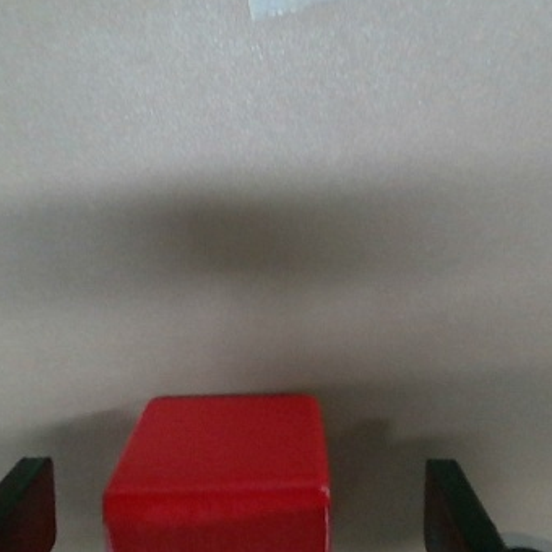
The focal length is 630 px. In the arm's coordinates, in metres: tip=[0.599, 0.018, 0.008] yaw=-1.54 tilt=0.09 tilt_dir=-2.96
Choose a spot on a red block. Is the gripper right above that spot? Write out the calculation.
Red block: at (219, 505)
Where the gripper would land: (241, 473)
Error right in the image ≈ -0.004 m
Error up in the image ≈ 0.011 m (measured in the arm's xy plane; from this camera angle, the point appears below the landing spot)
Image right, in the arm's axes = (cos(yaw), sin(yaw)) = (cos(-1.54), sin(-1.54)) = (0.031, -1.000)
Image up, in the arm's axes = (-sin(yaw), cos(yaw)) = (1.000, 0.031)
Move = error right × image right + error up × image up = -0.004 × (0.031, -1.000) + 0.011 × (1.000, 0.031) = (0.011, 0.004) m
New position = tip + move = (0.599, 0.018) + (0.011, 0.004) = (0.610, 0.022) m
Distance to move = √(0.011² + 0.004²) = 0.012 m
Lined up (within 0.02 m)? 0.012 < 0.02, so yes
